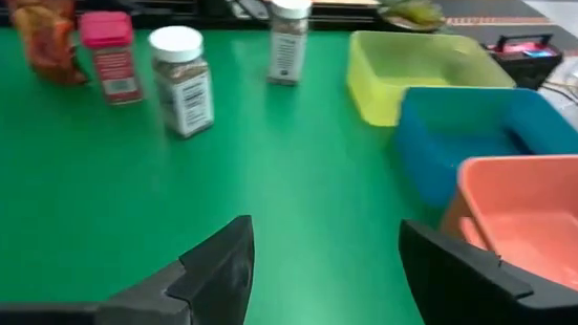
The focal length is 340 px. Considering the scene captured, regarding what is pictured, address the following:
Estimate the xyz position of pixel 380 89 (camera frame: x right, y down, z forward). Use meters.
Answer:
(0.105, -0.083, 0.388)

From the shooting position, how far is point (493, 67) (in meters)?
0.440

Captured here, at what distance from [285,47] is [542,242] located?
356mm

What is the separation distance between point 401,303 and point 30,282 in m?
0.294

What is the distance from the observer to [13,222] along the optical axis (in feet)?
0.952

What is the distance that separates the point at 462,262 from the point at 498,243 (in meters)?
0.308

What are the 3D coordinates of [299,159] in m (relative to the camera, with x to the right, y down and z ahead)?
(0.012, -0.003, 0.377)

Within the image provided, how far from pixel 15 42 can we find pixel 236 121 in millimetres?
324

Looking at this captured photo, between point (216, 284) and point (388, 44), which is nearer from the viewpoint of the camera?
point (216, 284)

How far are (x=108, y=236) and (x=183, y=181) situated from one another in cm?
8.2

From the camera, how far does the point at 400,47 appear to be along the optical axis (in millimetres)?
480

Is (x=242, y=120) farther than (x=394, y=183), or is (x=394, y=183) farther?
(x=242, y=120)

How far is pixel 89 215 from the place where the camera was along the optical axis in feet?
0.993

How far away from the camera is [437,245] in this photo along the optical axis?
0.081 m

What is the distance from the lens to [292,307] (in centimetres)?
26.8

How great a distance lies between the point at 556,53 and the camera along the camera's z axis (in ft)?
5.597

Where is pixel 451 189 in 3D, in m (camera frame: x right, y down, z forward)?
(0.158, 0.026, 0.323)

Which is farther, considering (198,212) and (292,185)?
(292,185)

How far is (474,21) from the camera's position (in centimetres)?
277.9

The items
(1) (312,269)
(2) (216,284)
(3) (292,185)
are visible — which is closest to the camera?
(2) (216,284)

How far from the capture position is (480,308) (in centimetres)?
6.5

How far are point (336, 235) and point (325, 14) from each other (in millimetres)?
446

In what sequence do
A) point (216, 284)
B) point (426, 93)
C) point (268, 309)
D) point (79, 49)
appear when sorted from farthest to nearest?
point (79, 49)
point (426, 93)
point (268, 309)
point (216, 284)
